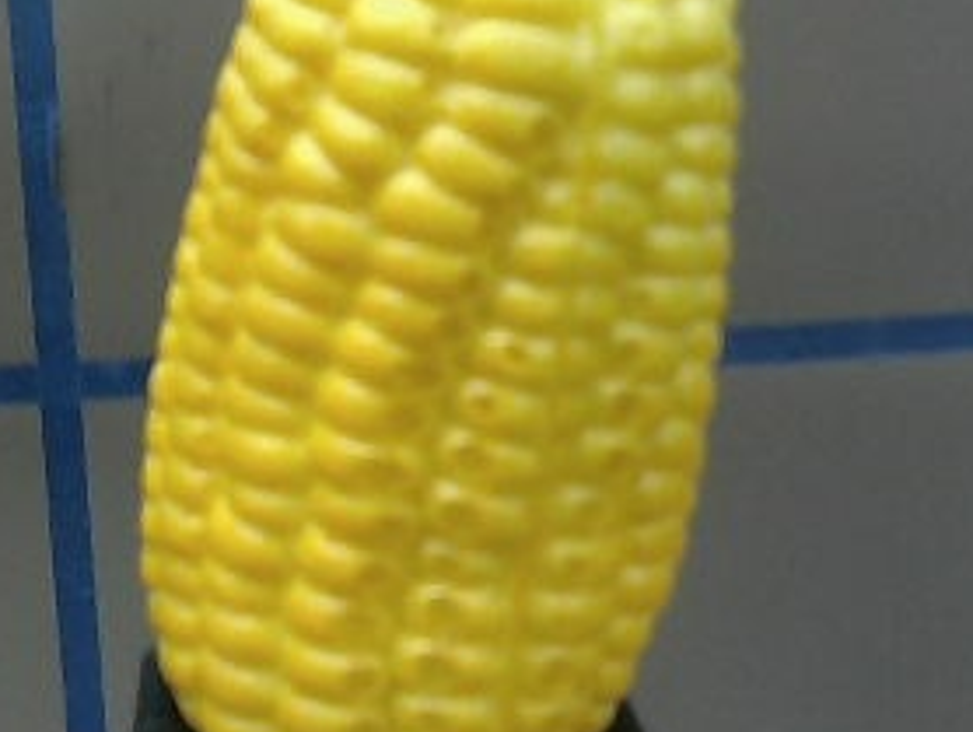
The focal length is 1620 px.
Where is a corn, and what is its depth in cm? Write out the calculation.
Pixel: (432, 387)
Endpoints: (193, 186), (724, 280)
Span in the image = sqrt((724 - 193)^2 + (280 - 186)^2) = 539 px
Real span: about 4.1 cm
Depth = focal length * real span / span in the image = 1620 * 4.1 / 539 = 12.3 cm
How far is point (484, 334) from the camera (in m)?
0.115
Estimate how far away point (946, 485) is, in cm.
37.8
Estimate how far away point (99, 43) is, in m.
0.357
